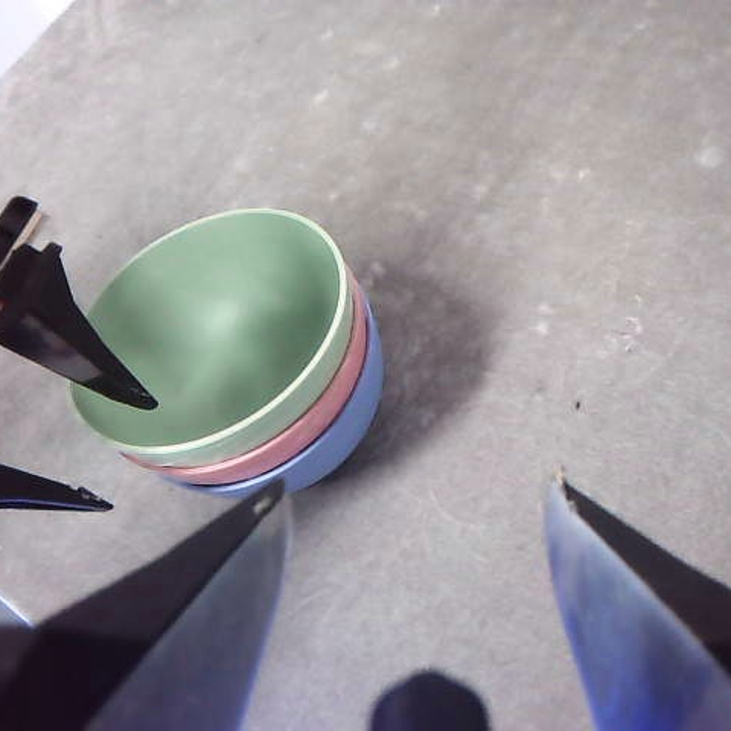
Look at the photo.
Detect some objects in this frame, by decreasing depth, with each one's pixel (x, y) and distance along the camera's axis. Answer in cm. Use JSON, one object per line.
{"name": "green bowl", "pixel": [235, 323], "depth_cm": 41.6}
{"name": "blue bowl", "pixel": [338, 440], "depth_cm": 33.7}
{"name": "pink bowl", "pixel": [309, 427], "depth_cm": 31.6}

